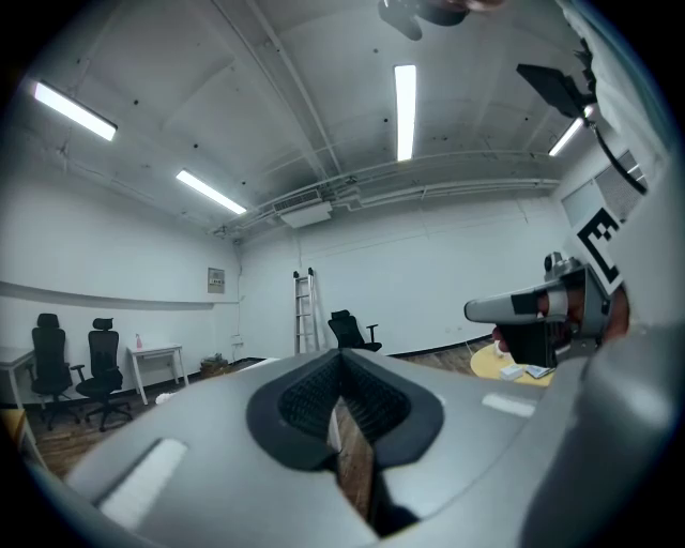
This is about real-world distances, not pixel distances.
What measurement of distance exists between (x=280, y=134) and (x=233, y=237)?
2.502 metres

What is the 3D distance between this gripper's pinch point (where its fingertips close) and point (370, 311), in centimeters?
262.9

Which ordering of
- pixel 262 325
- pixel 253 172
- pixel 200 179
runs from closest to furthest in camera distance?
pixel 200 179
pixel 253 172
pixel 262 325

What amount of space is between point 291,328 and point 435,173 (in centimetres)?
392.7

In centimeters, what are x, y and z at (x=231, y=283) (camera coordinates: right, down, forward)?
(-232.5, 21.8, 316.9)

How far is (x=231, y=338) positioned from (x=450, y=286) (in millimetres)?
4267

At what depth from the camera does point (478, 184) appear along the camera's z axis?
78.96 inches

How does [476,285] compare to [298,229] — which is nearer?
[476,285]

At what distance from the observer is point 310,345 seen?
2.781m

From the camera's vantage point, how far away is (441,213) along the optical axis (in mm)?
2520

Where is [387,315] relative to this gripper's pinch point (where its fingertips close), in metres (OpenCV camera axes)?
(0.811, 0.638, 2.430)

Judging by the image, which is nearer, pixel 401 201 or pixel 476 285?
pixel 476 285

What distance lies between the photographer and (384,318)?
2546mm

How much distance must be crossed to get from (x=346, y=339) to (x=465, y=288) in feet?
6.893

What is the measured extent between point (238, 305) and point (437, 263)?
4070 millimetres

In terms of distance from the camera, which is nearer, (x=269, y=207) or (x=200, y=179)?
(x=200, y=179)

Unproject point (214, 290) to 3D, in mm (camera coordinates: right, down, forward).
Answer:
(-2429, 344, 2727)

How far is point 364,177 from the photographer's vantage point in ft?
7.787

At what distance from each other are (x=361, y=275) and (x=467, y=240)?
198.6cm

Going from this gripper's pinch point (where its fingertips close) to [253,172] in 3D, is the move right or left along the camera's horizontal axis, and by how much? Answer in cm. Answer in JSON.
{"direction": "left", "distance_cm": 131.3}

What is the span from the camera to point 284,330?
2.935m

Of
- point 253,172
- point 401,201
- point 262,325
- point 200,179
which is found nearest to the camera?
point 200,179

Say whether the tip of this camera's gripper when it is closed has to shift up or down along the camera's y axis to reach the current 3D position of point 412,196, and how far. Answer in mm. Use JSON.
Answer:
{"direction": "up", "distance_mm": 1267}

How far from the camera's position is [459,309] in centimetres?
224.2

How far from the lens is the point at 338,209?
303.8 centimetres

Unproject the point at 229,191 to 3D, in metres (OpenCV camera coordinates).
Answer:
(-1.822, -1.385, 2.250)

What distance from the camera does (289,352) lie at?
285.4cm
